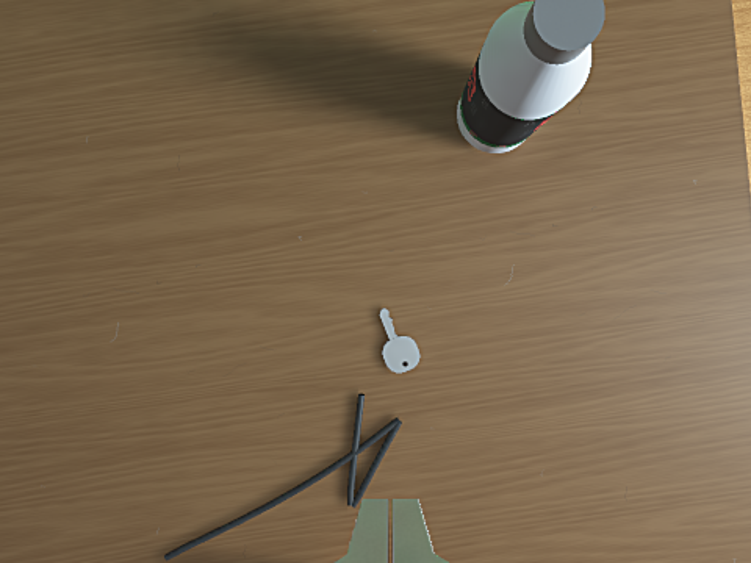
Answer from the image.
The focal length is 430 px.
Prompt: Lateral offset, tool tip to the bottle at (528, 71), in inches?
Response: Close to 2.5 in to the right.

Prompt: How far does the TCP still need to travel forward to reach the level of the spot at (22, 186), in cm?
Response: About 20.8 cm.

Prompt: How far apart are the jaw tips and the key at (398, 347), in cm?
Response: 20.0 cm in a straight line.

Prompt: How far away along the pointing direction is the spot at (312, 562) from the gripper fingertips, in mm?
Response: I'd say 198 mm.

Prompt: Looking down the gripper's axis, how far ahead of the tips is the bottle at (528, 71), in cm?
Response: Roughly 10.5 cm ahead of the tips.

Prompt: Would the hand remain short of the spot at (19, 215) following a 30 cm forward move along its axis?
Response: no

